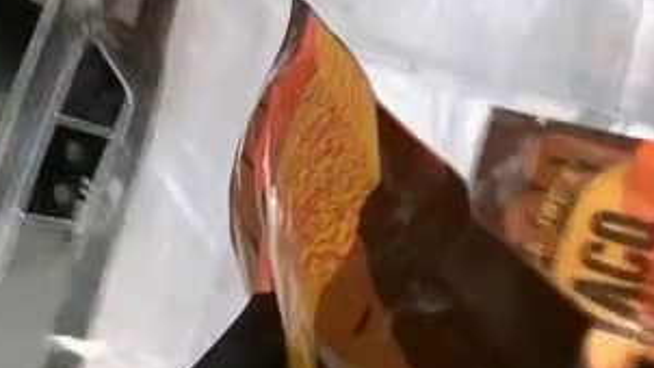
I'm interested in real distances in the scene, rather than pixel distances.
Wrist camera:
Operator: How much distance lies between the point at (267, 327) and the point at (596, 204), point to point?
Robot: The real-world distance between the point at (267, 327) and the point at (596, 204) is approximately 14 cm.
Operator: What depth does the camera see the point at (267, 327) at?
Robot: By my estimate, the point at (267, 327) is 9 cm from the camera.
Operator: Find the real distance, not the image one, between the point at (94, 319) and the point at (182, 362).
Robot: distance from the point at (94, 319) to the point at (182, 362) is roughly 5 cm
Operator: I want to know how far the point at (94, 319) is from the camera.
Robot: Measured from the camera, the point at (94, 319) is 30 cm away.
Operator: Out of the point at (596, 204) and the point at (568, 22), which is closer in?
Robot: Of the point at (596, 204) and the point at (568, 22), the shallower in depth is the point at (596, 204).
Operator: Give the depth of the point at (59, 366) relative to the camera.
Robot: From the lens, the point at (59, 366) is about 30 cm away.
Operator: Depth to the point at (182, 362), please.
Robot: The point at (182, 362) appears at a camera distance of 27 cm.
